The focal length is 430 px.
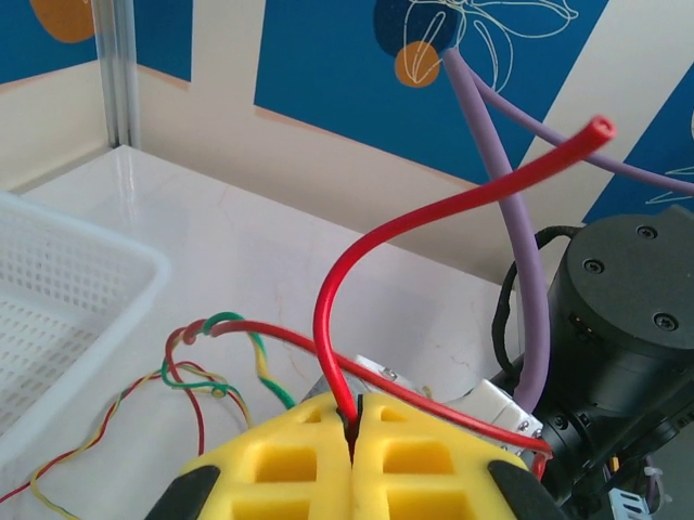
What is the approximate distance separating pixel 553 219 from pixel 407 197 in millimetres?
227

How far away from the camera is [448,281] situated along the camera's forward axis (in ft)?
2.146

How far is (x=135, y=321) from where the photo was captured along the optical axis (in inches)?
13.53

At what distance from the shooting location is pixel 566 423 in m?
0.184

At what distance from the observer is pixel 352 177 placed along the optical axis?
0.699 metres

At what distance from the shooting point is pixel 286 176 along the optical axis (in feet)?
2.392

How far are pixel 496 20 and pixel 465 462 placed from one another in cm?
59.5

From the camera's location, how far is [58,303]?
0.434 metres

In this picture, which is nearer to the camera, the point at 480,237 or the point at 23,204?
the point at 23,204

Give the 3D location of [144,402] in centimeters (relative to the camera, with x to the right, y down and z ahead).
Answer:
(-18.9, 13.3, 39.3)

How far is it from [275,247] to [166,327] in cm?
20.1

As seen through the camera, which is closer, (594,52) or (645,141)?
(594,52)

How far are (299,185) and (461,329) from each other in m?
0.360

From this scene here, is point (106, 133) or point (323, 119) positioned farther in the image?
point (106, 133)

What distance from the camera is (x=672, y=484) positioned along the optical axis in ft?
1.542

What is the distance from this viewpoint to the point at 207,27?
629mm

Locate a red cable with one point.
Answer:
[434,211]

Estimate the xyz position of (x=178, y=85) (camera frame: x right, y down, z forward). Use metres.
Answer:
(-0.276, -0.285, 0.691)
